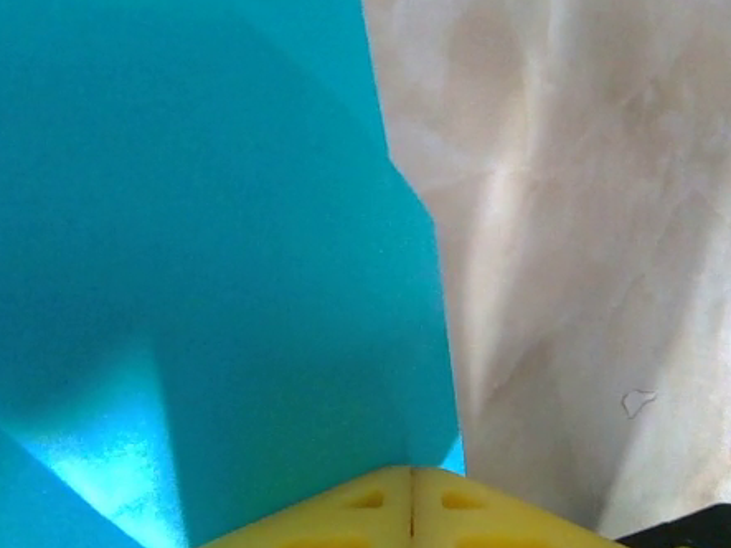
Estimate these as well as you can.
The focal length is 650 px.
Q1. If I'm looking through this camera, how far away is pixel (x=613, y=235)?
(A) 5.3 inches
(B) 9.2 inches
A1. (A) 5.3 inches

Q2. If I'm looking through this camera, how far away is pixel (x=185, y=251)?
(A) 2.7 inches
(B) 1.9 inches
A2. (A) 2.7 inches

Q3. If I'm looking through this camera, how far away is pixel (x=203, y=529)?
(A) 2.9 inches
(B) 1.4 inches
A3. (A) 2.9 inches

Q4. If I'm looking through this camera, how far away is pixel (x=410, y=357)?
(A) 6.0 inches
(B) 3.6 inches
A4. (B) 3.6 inches

Q5. If I'm looking through this camera, how far away is pixel (x=261, y=10)?
(A) 2.8 inches
(B) 5.1 inches
A5. (A) 2.8 inches

Q6. If I'm looking through this camera, how far away is pixel (x=471, y=151)?
(A) 13.7 inches
(B) 2.2 inches
(C) 4.1 inches
(D) 7.5 inches
A6. (C) 4.1 inches

